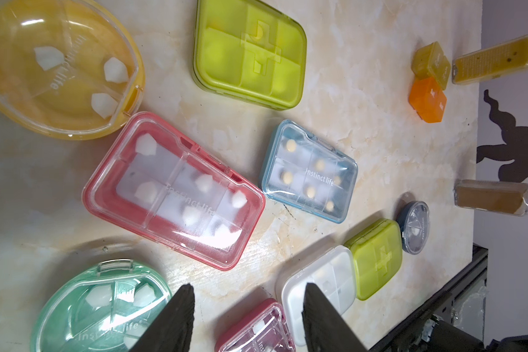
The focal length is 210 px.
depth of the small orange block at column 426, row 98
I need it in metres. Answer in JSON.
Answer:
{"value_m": 0.295}
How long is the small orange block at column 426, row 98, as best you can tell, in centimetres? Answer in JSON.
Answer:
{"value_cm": 7.1}
